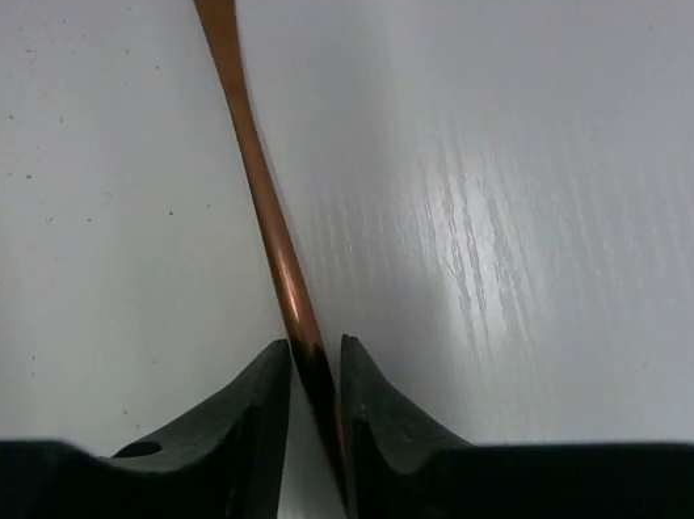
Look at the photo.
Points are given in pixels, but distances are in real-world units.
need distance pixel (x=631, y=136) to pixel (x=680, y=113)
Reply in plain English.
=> Going straight from pixel (x=631, y=136) to pixel (x=680, y=113) covers 1.4 centimeters.
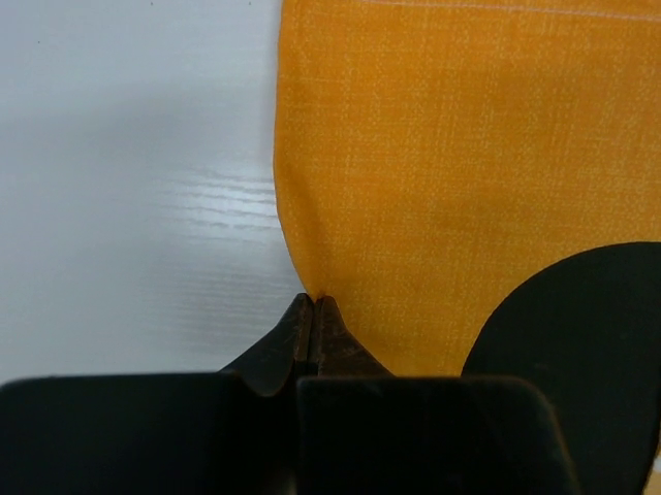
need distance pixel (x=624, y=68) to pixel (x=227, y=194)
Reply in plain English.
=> Going straight from pixel (x=624, y=68) to pixel (x=227, y=194) covers 13.5 centimeters.
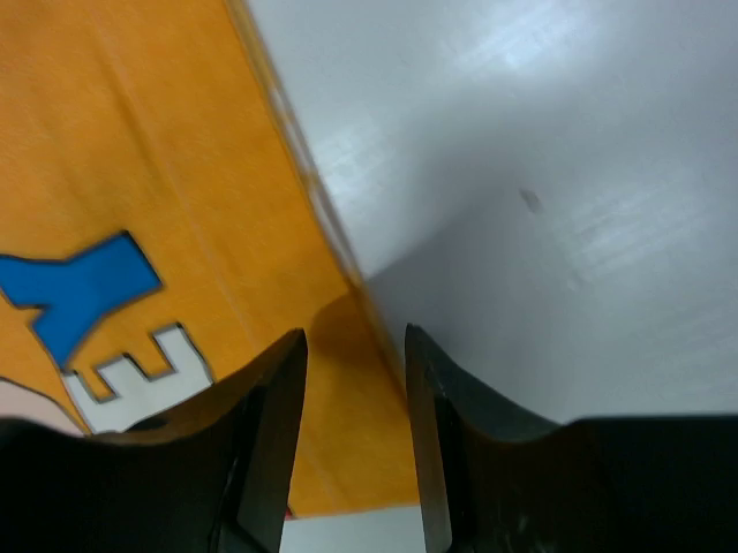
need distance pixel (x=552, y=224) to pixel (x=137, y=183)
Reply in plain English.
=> Going straight from pixel (x=552, y=224) to pixel (x=137, y=183) covers 13.7 centimeters.
